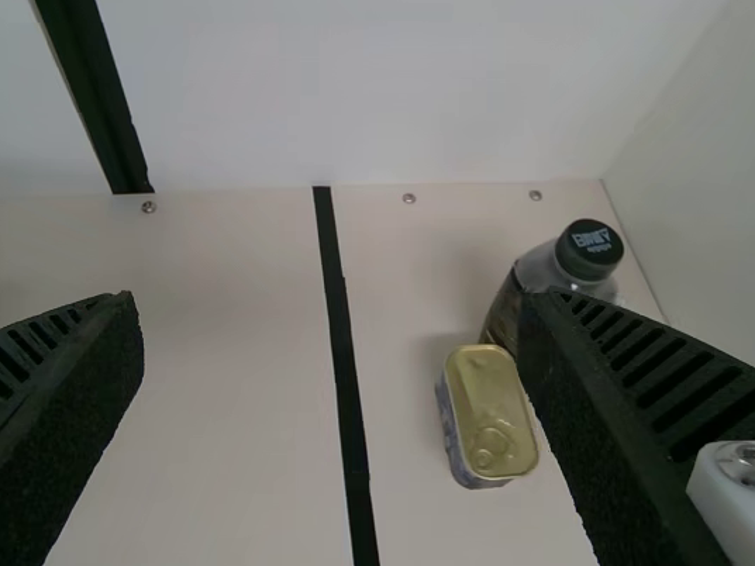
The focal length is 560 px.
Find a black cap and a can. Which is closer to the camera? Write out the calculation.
Black cap: at (589, 248), depth ≈ 35.0 cm
Can: at (483, 404), depth ≈ 40.9 cm
Compare the depths: 35.0 < 40.9
Closer: black cap
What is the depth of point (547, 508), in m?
0.418
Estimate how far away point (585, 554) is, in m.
0.402
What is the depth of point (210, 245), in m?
0.515
